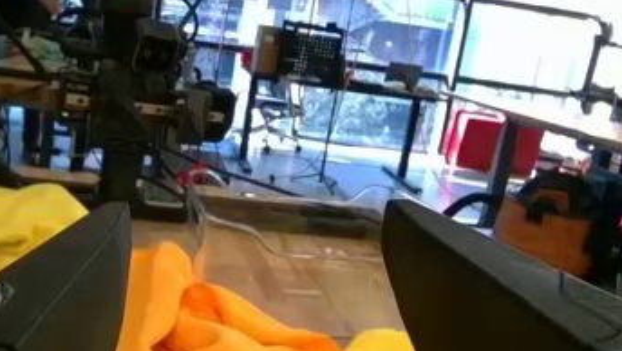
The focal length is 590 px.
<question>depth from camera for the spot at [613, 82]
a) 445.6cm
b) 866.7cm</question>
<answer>a</answer>
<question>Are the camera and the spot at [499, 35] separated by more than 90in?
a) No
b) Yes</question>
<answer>b</answer>
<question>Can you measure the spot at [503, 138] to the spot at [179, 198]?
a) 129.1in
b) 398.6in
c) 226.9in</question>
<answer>a</answer>
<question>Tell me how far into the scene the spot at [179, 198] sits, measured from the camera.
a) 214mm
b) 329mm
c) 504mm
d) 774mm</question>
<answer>d</answer>
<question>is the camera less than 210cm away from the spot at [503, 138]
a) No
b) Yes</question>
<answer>a</answer>
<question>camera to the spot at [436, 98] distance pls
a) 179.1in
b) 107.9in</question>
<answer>a</answer>
